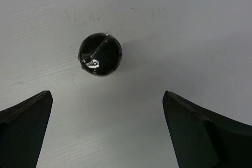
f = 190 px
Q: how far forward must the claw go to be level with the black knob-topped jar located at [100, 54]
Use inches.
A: 1.6 inches
